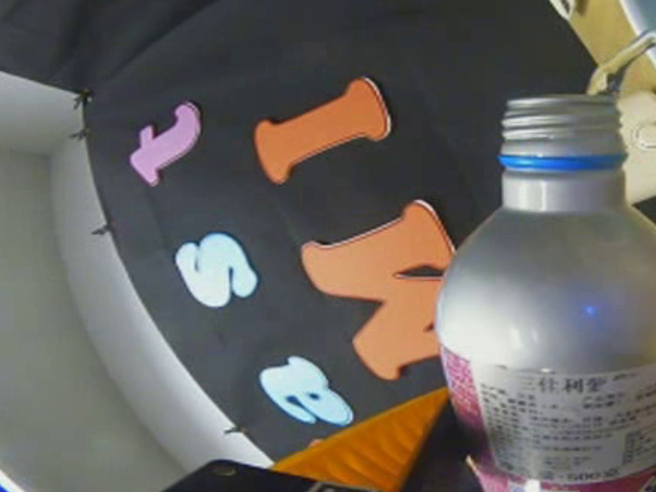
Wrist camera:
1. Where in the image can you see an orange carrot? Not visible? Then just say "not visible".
not visible
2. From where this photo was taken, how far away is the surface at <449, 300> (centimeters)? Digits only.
10.8
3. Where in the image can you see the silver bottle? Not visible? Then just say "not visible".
<566, 288>
